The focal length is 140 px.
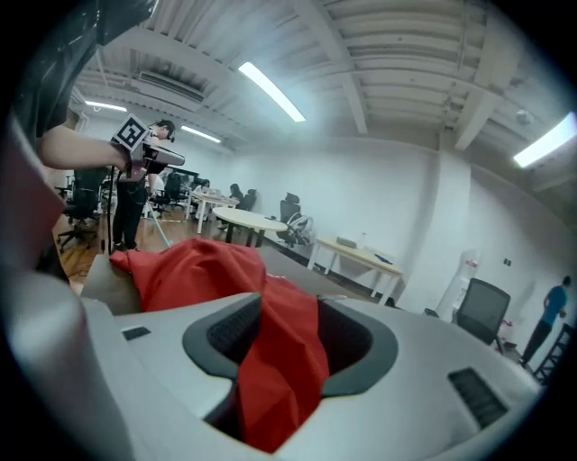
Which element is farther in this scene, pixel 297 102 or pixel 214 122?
pixel 214 122

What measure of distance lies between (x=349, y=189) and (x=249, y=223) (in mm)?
1862

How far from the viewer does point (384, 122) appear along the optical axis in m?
1.770

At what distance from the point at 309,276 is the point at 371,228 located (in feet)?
6.402

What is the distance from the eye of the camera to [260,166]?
143.83 inches

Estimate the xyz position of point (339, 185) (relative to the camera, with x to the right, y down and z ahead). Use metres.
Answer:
(0.934, -0.772, 2.383)

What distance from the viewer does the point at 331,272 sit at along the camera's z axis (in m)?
2.434

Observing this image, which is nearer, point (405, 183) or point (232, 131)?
point (405, 183)

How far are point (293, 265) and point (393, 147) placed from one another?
257.7 cm

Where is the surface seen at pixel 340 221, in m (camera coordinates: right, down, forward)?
(0.931, -0.100, 2.382)

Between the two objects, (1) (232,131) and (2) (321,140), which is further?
(1) (232,131)

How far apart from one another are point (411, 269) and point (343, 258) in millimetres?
1135

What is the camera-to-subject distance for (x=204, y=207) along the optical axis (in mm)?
2516

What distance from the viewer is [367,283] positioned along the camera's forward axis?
6.731 feet

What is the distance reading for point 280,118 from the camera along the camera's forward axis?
2.687 m

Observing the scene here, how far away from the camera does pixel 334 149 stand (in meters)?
2.405

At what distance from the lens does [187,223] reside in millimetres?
2855
